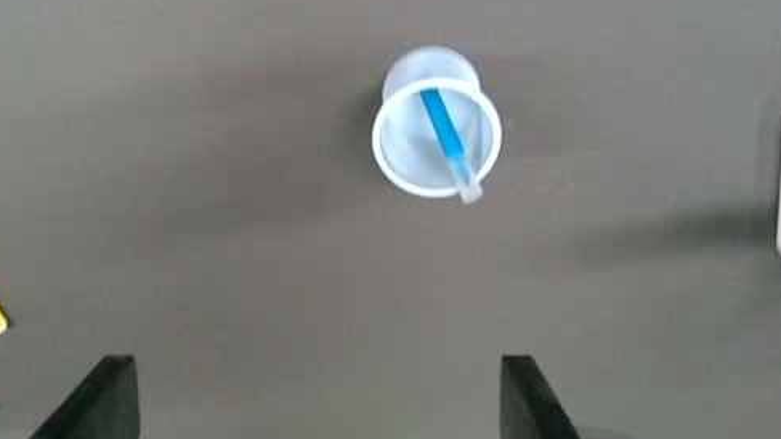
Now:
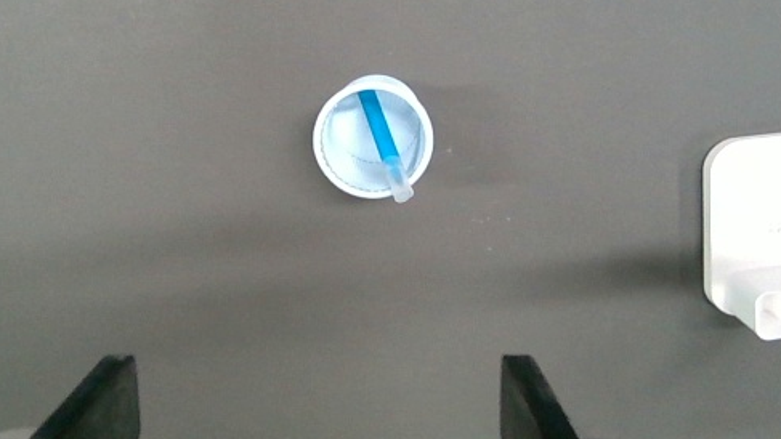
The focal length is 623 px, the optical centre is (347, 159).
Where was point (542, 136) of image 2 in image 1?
[611, 101]
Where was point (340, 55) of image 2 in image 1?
[389, 29]
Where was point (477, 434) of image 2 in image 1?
hidden
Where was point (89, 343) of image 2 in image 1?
[156, 323]
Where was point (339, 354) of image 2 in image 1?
[402, 321]
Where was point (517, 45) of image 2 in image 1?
[584, 6]
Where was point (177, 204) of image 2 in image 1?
[228, 191]
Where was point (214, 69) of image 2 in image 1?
[253, 54]
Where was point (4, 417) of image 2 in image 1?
hidden
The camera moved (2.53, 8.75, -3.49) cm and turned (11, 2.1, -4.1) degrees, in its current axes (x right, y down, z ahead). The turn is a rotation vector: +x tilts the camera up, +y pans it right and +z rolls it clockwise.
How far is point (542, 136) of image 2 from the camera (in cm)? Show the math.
Same point in image 1: (611, 101)
Lens distortion: small
Without the rotation = (611, 101) rotated by (-11, -2.1, 4.1) degrees = (584, 239)
Shift in y = 239 − 136 = 103 px
Pixels from centre = 239 − 159 = 80 px
Depth = (focal length × move down − pixels from centre × move ahead) ÷ shift = (623 × 8.75 − 80 × (-3.49)) ÷ 103 = (5451.25 − (-279.2)) ÷ 103 = 5730.45 ÷ 103 = 55.6 cm
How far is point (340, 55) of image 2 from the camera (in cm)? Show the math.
Same point in image 1: (389, 29)
Lens distortion: small
Without the rotation = (389, 29) rotated by (-11, -2.1, 4.1) degrees = (370, 153)
Shift in y = 153 − 55 = 98 px
Pixels from centre = 153 − 159 = -6 px
Depth = (focal length × move down − pixels from centre × move ahead) ÷ shift = (623 × 8.75 − (-6) × (-3.49)) ÷ 98 = (5451.25 − 20.94) ÷ 98 = 5430.31 ÷ 98 = 55.4 cm
